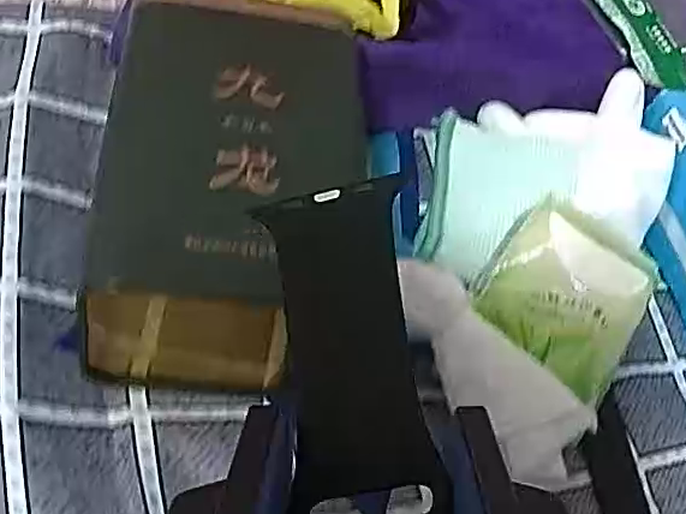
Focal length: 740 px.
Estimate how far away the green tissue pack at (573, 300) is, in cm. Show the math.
Real span ≈ 5.7 cm
Edge pixels: (502, 244), (630, 344)
Apparent span = sqrt((630 - 502)^2 + (344 - 244)^2) = 162 px
Depth = focal length * real span / apparent span = 740 * 5.7 / 162 = 26.0 cm
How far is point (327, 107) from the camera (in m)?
0.224
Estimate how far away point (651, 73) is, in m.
0.381
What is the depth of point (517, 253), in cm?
25.2
